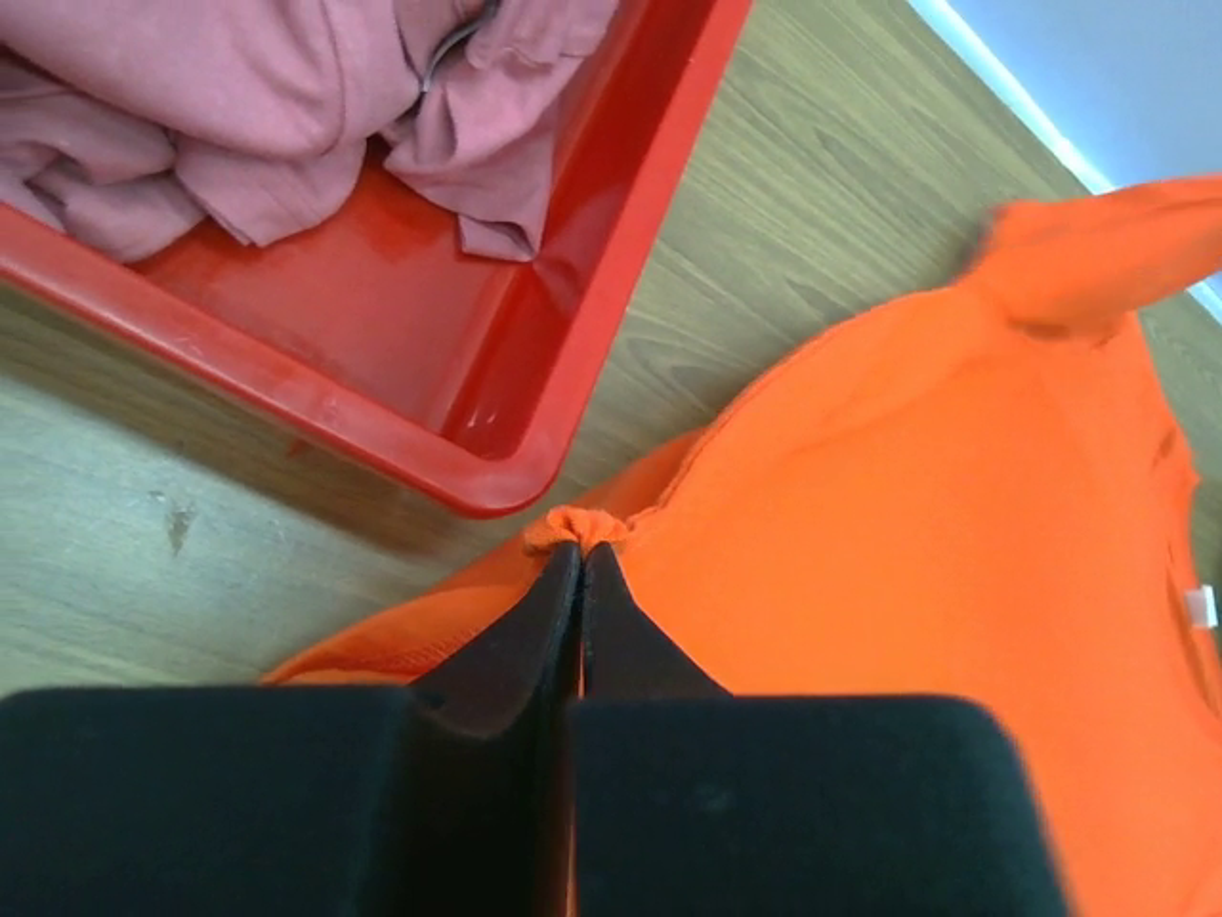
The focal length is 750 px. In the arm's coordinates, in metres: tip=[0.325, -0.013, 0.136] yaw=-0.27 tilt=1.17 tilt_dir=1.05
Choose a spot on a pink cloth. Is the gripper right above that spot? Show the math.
Pink cloth: pixel (270, 94)
Going straight down, the gripper lands at: (416, 592)
Offset right in the image: about -0.064 m
Offset up in the image: about 0.126 m
Image right, in the arm's axes = (cos(yaw), sin(yaw)) = (cos(-0.27), sin(-0.27)) = (0.964, -0.267)
Image up, in the arm's axes = (-sin(yaw), cos(yaw)) = (0.267, 0.964)
Move = offset right * image right + offset up * image up = -0.064 * (0.964, -0.267) + 0.126 * (0.267, 0.964) = (-0.028, 0.139) m
Goal = tip + move = (0.325, -0.013) + (-0.028, 0.139) = (0.297, 0.126) m
Length of the move = sqrt((-0.028)^2 + 0.139^2) = 0.142 m
Lined up (within 0.02 m)? 0.142 >= 0.02, so no
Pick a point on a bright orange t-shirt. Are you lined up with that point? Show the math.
Bright orange t-shirt: pixel (940, 507)
Going straight down, the gripper lands at: (416, 592)
Offset right in the image: about 0.267 m
Offset up in the image: about 0.051 m
Image right, in the arm's axes = (cos(yaw), sin(yaw)) = (cos(-0.27), sin(-0.27)) = (0.964, -0.267)
Image up, in the arm's axes = (-sin(yaw), cos(yaw)) = (0.267, 0.964)
Move = offset right * image right + offset up * image up = 0.267 * (0.964, -0.267) + 0.051 * (0.267, 0.964) = (0.271, -0.022) m
Goal = tip + move = (0.325, -0.013) + (0.271, -0.022) = (0.596, -0.035) m
Length of the move = sqrt(0.271^2 + (-0.022)^2) = 0.272 m
Lined up (within 0.02 m)? 0.272 >= 0.02, so no
